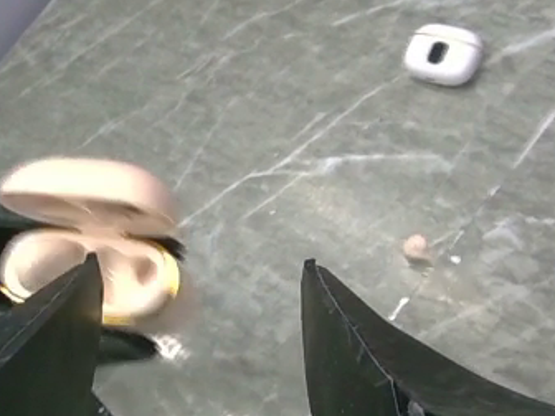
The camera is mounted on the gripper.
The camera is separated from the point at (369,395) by 82 millimetres.
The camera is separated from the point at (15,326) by 100 millimetres.
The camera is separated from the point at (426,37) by 500 millimetres.
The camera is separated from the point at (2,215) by 185 millimetres.
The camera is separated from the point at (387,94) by 521 millimetres.
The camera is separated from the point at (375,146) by 509 millimetres.
